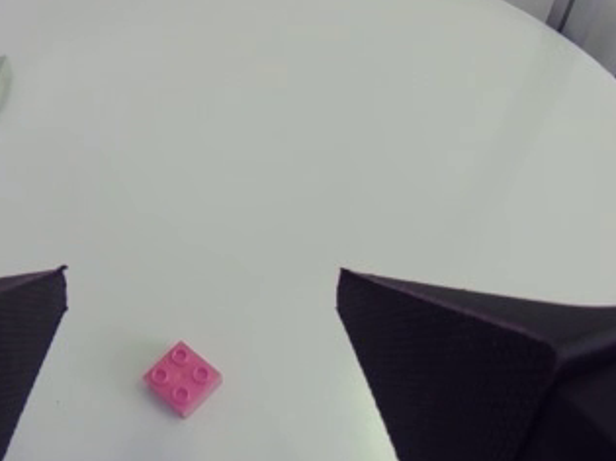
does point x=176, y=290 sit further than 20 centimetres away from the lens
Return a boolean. True
